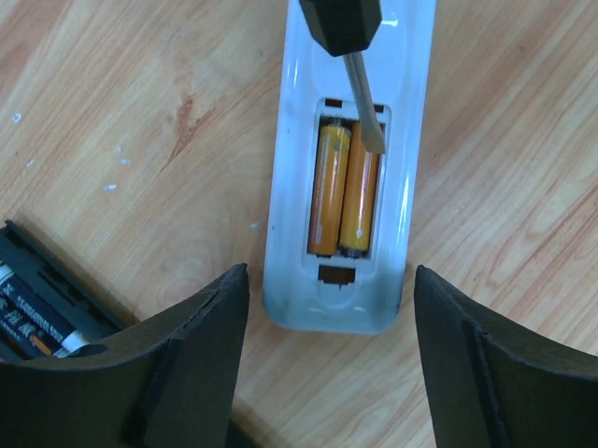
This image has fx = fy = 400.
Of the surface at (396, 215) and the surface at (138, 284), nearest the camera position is the surface at (396, 215).
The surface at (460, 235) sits 15.2cm from the camera.
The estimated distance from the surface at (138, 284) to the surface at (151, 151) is 5.0cm.
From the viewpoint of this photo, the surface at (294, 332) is 15.7cm away.
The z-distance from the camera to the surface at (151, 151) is 15.3cm.
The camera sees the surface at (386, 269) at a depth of 13.5cm.
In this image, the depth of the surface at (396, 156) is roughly 13.0cm.
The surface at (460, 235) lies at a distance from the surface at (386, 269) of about 3.9cm.
